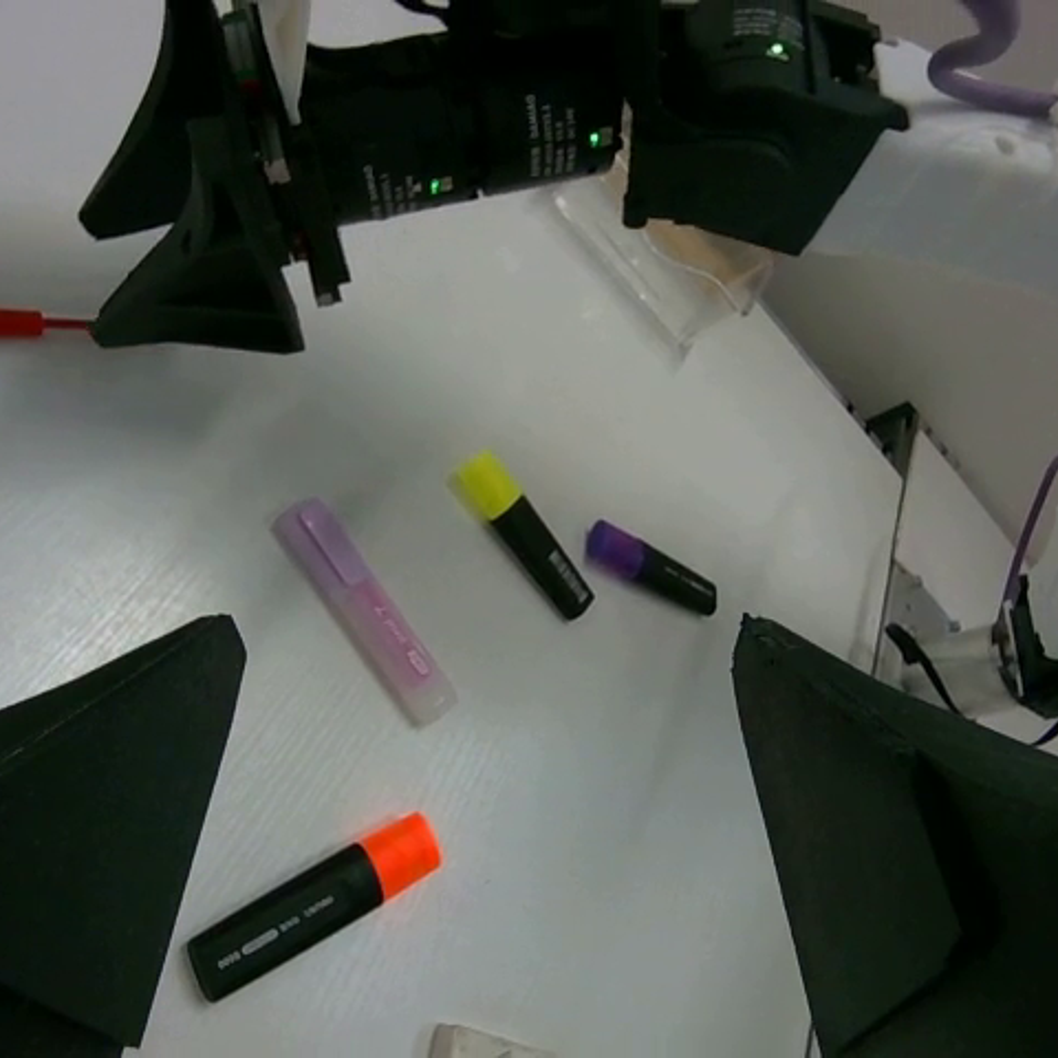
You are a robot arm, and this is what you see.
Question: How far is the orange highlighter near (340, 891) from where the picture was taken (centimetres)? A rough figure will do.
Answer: 34

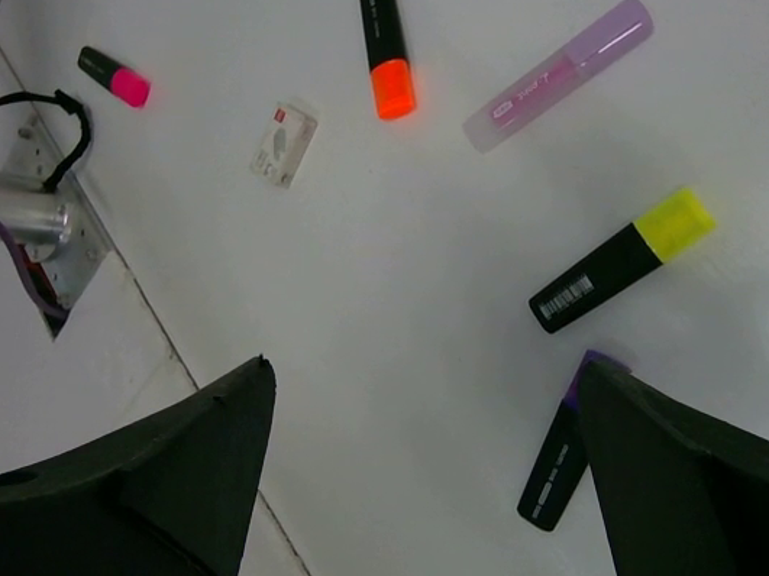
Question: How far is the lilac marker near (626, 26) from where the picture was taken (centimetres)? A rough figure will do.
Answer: 31

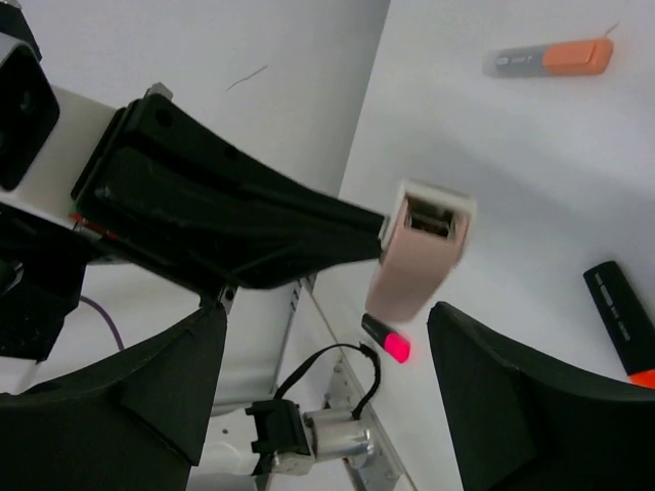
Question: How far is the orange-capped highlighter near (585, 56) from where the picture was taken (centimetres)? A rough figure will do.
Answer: 28

